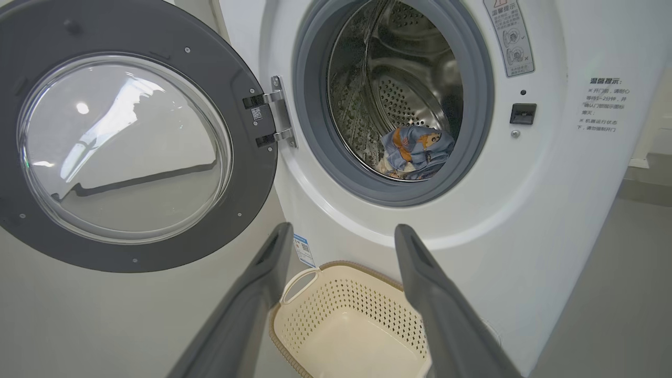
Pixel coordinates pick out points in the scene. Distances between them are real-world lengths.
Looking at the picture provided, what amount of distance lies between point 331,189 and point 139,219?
33.5 centimetres

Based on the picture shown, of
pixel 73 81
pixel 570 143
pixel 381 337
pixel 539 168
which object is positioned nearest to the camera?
pixel 570 143

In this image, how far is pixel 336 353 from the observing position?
1.706ft

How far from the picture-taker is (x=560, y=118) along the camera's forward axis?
9.18 inches

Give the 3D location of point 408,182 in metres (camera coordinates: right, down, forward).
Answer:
(0.132, -0.012, 0.475)

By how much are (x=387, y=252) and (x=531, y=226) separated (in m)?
0.236

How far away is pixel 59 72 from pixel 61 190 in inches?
6.31

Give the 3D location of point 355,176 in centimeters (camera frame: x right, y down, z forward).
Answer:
(3.4, -2.4, 48.8)

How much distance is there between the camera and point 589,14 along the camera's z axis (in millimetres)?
186

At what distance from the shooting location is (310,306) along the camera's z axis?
0.531m

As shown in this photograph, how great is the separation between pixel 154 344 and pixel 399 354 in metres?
0.560

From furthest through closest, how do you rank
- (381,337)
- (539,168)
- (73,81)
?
(381,337), (73,81), (539,168)

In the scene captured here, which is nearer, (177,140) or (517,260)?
(517,260)

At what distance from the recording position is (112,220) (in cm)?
39.8

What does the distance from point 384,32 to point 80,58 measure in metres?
0.522

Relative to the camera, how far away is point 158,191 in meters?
0.414

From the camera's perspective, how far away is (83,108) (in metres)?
0.327

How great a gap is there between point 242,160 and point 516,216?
42.0 cm

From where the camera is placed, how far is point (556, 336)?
1.118ft

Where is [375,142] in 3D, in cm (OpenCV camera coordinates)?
(9.0, -10.9, 60.1)

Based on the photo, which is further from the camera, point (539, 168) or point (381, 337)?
point (381, 337)

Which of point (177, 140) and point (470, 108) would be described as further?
point (177, 140)

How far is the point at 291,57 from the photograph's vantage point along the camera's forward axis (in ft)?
1.360
